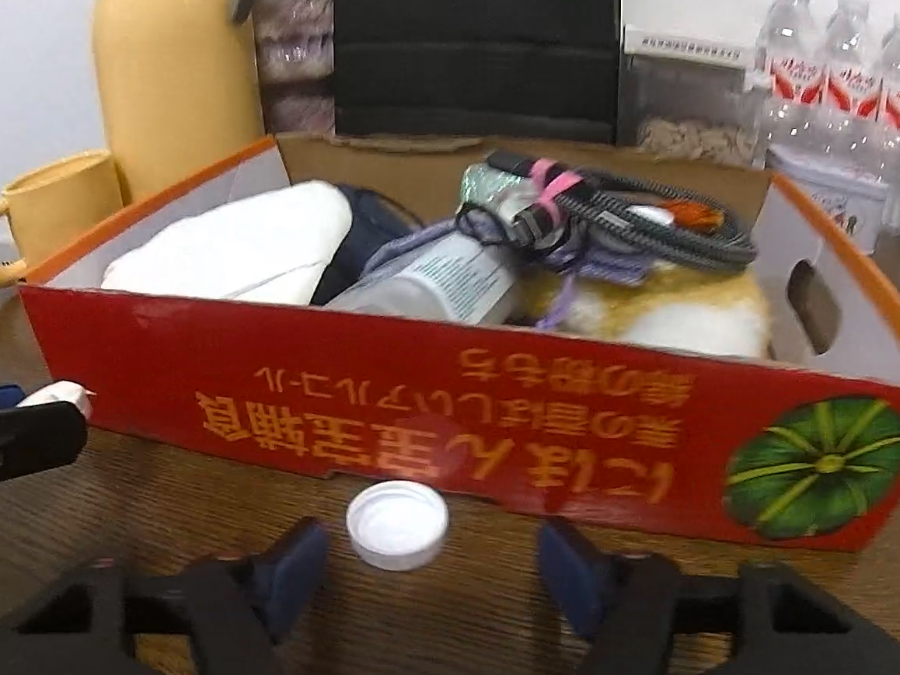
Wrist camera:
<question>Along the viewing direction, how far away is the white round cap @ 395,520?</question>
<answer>6.8 in</answer>
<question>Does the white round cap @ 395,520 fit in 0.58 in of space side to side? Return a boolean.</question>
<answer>false</answer>
